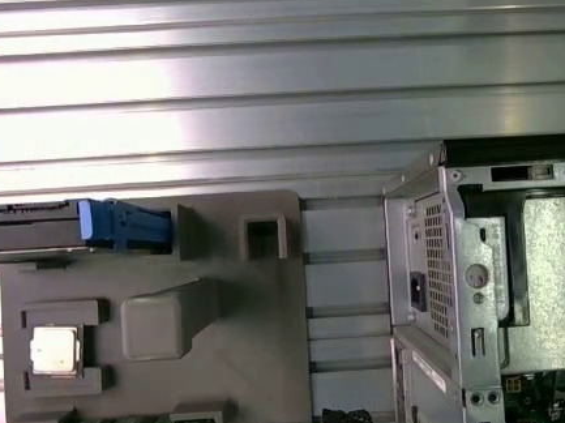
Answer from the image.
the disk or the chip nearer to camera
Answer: It looks like the disk is nearer.
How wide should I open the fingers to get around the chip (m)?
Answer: About 0.033m.
